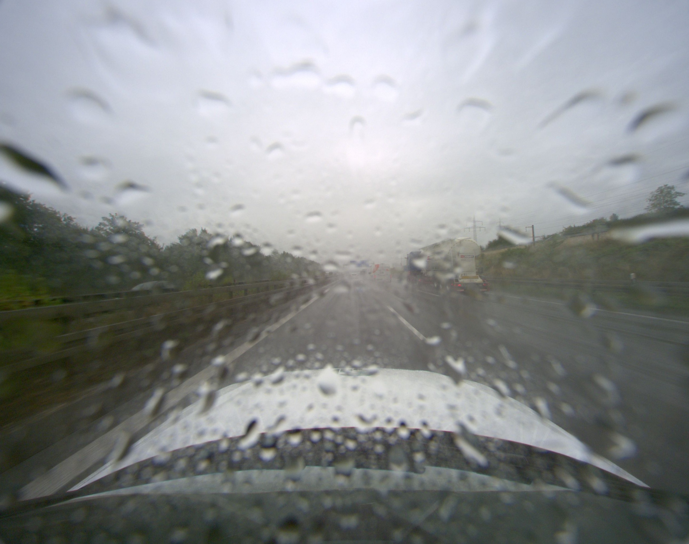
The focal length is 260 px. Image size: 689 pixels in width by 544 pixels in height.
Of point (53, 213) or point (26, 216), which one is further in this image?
point (53, 213)

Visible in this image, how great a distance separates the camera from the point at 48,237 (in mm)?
24295

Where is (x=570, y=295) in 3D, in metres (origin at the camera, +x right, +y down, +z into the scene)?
(12.19, 1.36, 14.23)

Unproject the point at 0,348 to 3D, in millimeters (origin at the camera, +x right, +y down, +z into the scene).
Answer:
(-4060, 895, 3003)

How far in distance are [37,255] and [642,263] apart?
47878 mm

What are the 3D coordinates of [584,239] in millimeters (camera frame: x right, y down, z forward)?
(22061, -2883, 24171)

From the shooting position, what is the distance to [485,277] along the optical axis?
15972mm

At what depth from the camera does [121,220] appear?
34238 millimetres

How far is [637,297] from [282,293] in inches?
669

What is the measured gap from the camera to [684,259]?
42.7ft

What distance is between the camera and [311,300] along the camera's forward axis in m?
14.6

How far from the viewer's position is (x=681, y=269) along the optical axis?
501 inches

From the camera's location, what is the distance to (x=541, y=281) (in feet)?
69.2

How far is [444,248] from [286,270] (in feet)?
35.1

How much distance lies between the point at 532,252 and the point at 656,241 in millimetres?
11707

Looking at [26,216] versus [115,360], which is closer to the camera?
[115,360]

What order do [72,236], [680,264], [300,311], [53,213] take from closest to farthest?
[300,311] → [680,264] → [53,213] → [72,236]

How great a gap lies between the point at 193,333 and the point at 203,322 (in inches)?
61.0

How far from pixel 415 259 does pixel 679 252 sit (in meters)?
17.6

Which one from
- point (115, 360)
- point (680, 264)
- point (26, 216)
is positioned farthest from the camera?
point (26, 216)

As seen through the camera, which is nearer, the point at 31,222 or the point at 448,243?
the point at 448,243

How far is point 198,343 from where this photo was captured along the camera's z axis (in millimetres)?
5920

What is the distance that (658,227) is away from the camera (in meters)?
17.6
